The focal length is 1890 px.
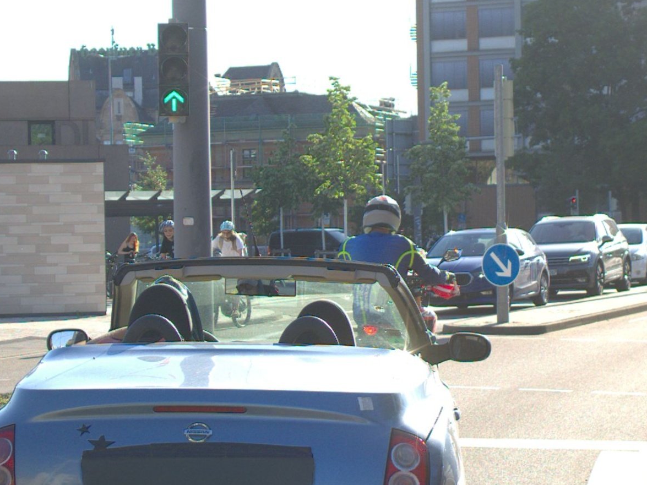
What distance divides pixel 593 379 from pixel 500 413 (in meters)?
3.62

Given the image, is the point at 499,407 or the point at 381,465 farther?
the point at 499,407

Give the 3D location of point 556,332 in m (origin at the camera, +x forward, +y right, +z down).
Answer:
(25.99, 3.19, 1.22)

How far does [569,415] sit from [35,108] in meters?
58.2

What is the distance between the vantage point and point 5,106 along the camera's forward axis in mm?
71727

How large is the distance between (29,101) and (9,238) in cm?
3833

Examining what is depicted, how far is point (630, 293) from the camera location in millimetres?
35998

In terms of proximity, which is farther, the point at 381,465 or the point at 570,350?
the point at 570,350

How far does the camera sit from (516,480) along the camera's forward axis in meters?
11.6

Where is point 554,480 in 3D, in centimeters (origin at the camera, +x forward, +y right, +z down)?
(1158, 141, 145)

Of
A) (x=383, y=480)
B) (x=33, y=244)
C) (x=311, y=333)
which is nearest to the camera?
(x=383, y=480)

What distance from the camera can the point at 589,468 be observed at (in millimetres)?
12124

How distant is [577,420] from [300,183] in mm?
56987

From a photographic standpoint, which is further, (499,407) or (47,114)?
(47,114)

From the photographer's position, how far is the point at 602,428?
14.7 meters

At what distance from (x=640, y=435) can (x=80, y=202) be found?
71.2 feet

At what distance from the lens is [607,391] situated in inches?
697

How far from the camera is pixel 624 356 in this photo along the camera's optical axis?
22.1 m

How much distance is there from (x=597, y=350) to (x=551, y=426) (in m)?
8.43

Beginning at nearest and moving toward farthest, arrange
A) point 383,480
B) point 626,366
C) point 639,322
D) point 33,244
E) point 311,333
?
1. point 383,480
2. point 311,333
3. point 626,366
4. point 639,322
5. point 33,244

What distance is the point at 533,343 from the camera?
24016 millimetres

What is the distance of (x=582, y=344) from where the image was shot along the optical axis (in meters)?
24.1

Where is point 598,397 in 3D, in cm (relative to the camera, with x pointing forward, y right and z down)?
(1697, 246, 138)
